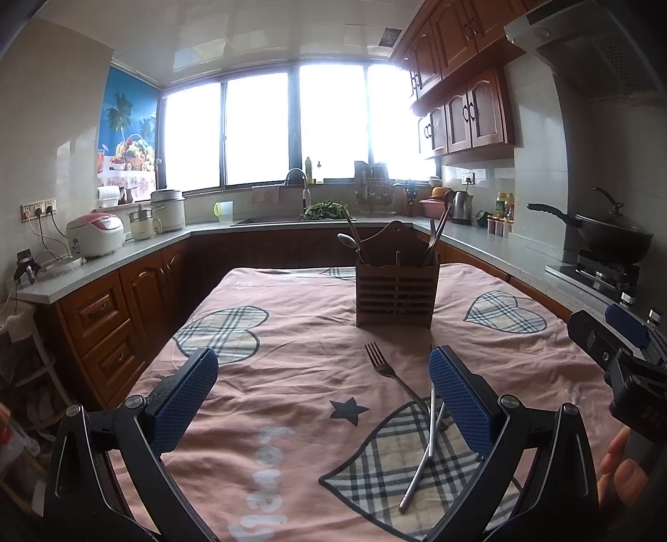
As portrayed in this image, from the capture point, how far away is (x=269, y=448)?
0.215 metres

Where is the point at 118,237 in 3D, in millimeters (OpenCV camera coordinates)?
(-1035, -185, 1009)

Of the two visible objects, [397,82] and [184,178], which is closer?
[397,82]

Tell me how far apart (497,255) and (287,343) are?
73.6 cm

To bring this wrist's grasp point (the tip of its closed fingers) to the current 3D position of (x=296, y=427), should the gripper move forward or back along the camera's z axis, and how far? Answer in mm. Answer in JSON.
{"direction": "forward", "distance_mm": 113}

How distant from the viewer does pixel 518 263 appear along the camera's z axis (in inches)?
25.08

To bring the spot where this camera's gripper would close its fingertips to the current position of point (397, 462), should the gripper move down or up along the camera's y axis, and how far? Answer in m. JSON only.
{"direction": "down", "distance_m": 0.150}

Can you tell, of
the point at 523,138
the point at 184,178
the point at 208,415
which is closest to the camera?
the point at 208,415

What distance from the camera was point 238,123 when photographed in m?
2.002

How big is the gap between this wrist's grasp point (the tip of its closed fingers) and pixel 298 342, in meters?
0.292

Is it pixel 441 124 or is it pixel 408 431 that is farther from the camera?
pixel 441 124

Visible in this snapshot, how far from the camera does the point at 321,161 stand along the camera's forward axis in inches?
82.93

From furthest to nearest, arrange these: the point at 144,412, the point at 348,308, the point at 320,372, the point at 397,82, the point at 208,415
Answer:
the point at 397,82 > the point at 348,308 > the point at 320,372 > the point at 208,415 > the point at 144,412

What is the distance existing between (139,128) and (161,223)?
1087 millimetres

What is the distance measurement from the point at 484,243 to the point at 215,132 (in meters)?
2.321

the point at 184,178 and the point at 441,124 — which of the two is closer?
the point at 441,124

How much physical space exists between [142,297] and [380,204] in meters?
1.673

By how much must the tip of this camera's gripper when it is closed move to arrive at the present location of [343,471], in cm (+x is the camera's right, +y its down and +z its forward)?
(2.1, 15.1, 5.9)

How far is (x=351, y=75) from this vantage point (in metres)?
1.865

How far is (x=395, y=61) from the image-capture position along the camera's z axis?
5.336 ft

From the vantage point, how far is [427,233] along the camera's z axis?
129.7 centimetres

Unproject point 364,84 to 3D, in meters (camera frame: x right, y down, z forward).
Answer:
(0.403, -1.751, 1.889)

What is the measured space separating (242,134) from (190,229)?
1076 mm

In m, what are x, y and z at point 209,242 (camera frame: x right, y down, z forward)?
(-0.716, -0.203, 1.540)

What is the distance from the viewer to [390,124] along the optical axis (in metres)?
2.010

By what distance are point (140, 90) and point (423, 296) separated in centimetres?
265.1

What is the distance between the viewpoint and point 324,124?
6.631ft
